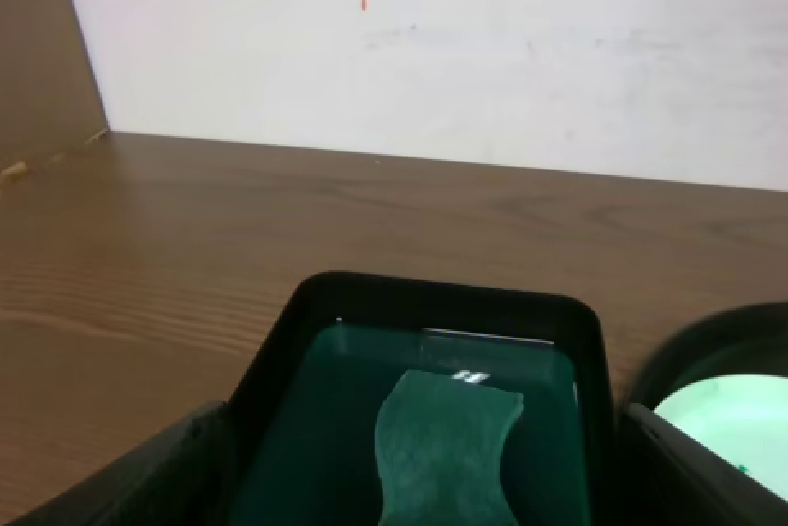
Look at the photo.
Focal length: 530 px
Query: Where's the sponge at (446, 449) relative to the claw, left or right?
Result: Right
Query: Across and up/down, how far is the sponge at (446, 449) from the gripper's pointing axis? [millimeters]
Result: 10 mm right and 124 mm down
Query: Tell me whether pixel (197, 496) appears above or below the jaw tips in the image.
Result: Below
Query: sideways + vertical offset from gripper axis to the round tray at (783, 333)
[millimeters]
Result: 244 mm right and 141 mm down
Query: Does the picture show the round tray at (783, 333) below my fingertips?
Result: No
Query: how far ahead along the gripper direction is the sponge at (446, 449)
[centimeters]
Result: 11.1 cm
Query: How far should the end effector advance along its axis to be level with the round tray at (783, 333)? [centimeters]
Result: 22.6 cm
